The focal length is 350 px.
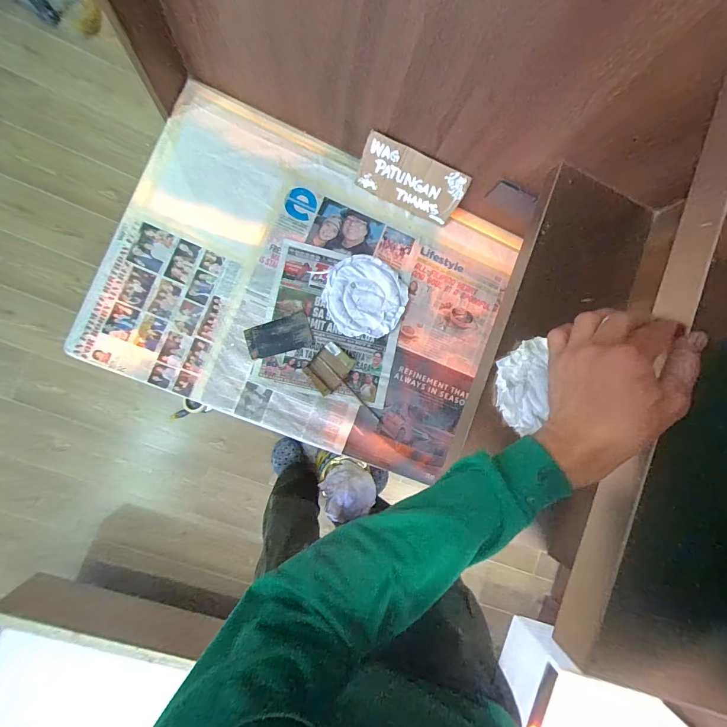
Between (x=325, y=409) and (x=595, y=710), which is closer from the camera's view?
(x=325, y=409)

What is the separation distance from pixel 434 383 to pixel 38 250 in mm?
1944

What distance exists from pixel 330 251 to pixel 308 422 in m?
0.391

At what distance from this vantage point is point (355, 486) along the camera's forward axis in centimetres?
111.1

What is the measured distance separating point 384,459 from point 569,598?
0.545m

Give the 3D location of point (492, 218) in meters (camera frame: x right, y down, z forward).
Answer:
(0.305, -0.342, 0.833)

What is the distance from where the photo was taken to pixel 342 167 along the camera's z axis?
2.600ft

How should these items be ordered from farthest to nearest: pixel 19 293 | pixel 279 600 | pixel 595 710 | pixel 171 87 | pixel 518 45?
pixel 19 293 > pixel 595 710 > pixel 171 87 > pixel 518 45 > pixel 279 600

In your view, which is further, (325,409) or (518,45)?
(325,409)

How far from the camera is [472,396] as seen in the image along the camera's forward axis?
59.6cm

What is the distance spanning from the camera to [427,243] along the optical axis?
82.2 centimetres

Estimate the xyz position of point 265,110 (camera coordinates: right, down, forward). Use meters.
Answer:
(-0.212, -0.548, 0.763)

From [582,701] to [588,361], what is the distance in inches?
68.64

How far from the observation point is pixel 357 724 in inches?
10.16

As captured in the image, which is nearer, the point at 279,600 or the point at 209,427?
the point at 279,600

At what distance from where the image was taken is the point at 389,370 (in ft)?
2.678

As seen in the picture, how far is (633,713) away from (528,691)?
340 mm

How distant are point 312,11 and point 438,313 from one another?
1.860 feet

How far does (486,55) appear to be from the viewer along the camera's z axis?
0.495m

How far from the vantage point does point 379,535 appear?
29.5 centimetres

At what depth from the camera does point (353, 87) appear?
2.012 ft

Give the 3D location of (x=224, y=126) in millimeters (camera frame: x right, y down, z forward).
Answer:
(-297, -506, 752)

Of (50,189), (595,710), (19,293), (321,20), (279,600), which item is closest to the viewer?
(279,600)
